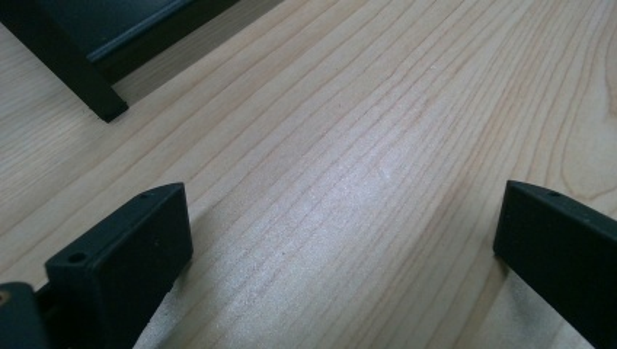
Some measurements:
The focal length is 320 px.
[INFO] camera-to-point (478, 268) distance: 69 millimeters.
[INFO] lens-to-point (239, 194) distance: 76 millimeters.
[INFO] point (315, 207) camera range: 75 millimeters.
[INFO] real distance point (460, 182) to point (345, 96): 39 millimeters.
[INFO] direct distance point (323, 131)–point (478, 268): 49 millimeters.
[INFO] sensor-to-point (380, 178) distance: 79 millimeters.
[INFO] point (345, 96) camera distance: 90 millimeters.
[INFO] camera depth of point (323, 131): 85 millimeters.
